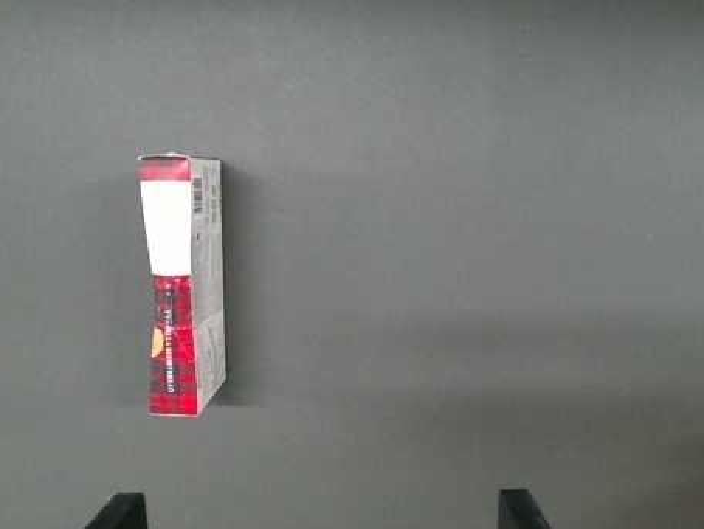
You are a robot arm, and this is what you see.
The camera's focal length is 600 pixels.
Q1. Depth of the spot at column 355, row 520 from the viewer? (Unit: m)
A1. About 0.586 metres

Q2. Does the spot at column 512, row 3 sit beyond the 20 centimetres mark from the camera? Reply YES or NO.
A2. YES

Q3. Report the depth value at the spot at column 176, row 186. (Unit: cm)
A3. About 44.9 centimetres

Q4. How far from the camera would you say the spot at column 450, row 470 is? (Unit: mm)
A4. About 577 millimetres

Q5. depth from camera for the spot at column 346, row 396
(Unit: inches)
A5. About 22.3 inches

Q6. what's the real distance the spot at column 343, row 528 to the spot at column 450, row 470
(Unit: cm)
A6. About 12.3 centimetres

